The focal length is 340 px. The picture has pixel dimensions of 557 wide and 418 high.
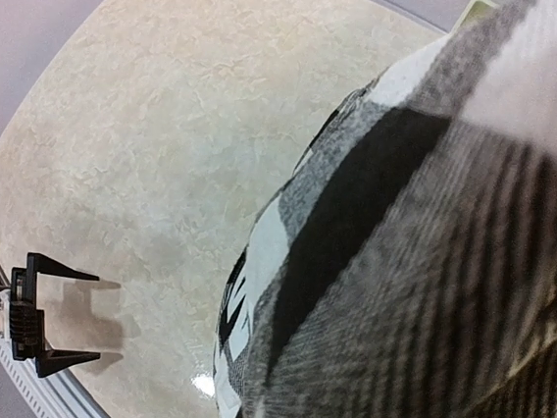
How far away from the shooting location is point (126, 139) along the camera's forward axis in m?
0.438

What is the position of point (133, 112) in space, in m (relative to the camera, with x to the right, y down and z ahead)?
(-0.212, -0.141, 0.446)

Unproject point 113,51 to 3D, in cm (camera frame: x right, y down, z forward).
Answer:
(-28.6, -26.9, 48.5)

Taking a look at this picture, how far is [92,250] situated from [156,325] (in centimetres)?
14.1

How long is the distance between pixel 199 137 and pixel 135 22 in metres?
0.291

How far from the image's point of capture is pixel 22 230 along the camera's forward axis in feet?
1.470

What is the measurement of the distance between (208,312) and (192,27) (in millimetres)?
416

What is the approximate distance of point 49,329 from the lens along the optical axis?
15.92 inches

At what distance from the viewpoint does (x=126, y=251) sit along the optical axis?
0.403 meters

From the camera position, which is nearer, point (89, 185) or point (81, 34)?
point (89, 185)

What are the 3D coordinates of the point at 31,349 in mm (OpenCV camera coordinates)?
(-271, 154, 276)

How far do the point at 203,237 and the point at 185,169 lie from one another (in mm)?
92

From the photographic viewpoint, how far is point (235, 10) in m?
0.454

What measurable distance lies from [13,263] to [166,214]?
0.324 metres

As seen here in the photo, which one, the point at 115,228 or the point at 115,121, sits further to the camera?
the point at 115,121

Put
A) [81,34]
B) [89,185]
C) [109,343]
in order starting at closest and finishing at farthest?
[109,343], [89,185], [81,34]

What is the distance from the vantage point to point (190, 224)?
0.395 meters

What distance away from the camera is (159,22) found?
47.9 cm

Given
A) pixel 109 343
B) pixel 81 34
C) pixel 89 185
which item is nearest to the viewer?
pixel 109 343

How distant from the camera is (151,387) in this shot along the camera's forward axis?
1.190 feet

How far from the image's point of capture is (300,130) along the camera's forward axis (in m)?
0.394

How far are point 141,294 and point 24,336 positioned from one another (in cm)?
18.0

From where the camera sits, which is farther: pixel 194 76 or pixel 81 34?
pixel 81 34
